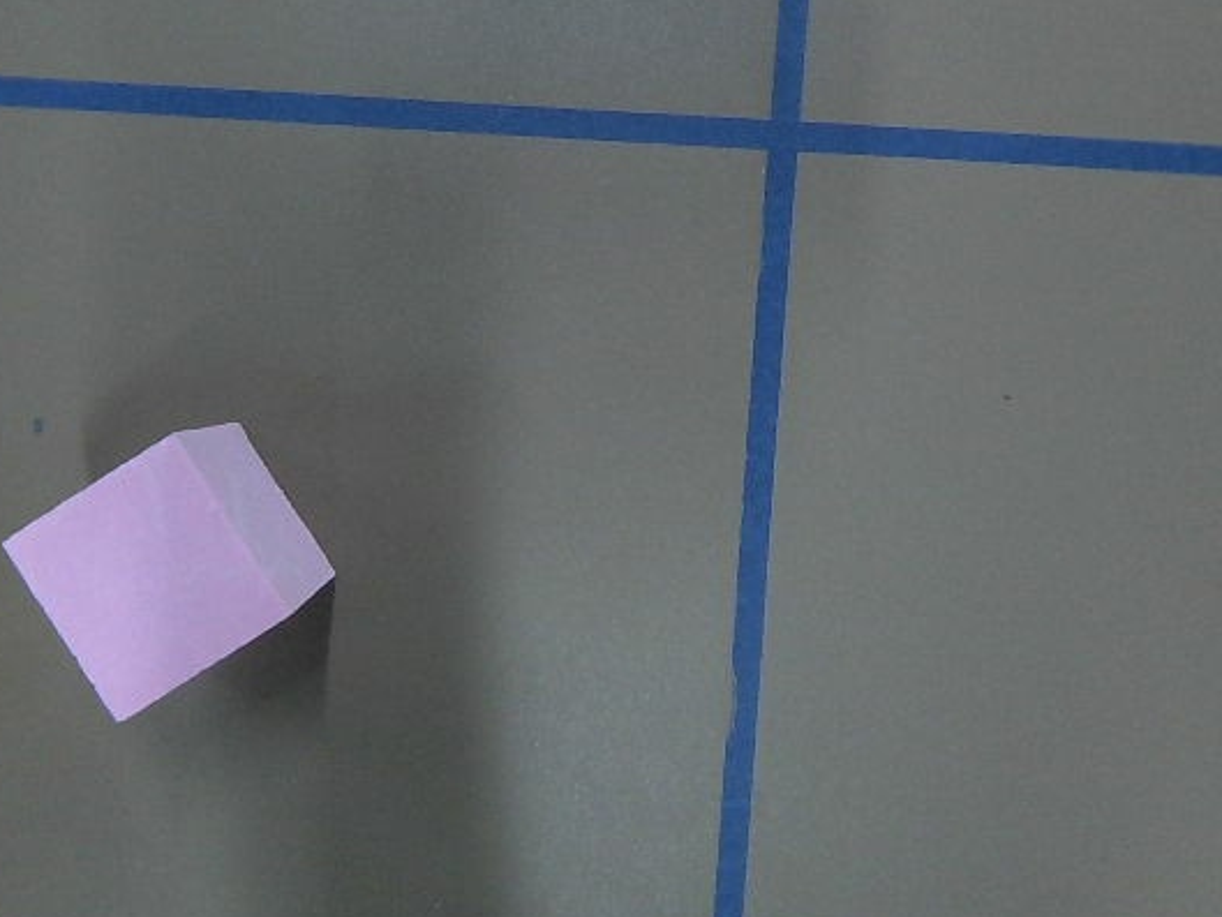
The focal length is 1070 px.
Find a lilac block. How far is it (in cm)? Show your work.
Location: (158, 569)
Edge pixels: (61, 633), (281, 491)
Span in pixels = sqrt((281 - 61)^2 + (633 - 491)^2) = 262 px
Real span: about 7.9 cm
Depth = focal length * real span / span in pixels = 1070 * 7.9 / 262 = 32.3 cm
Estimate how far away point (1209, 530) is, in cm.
36.5
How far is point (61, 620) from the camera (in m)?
0.309
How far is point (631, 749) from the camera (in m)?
0.370
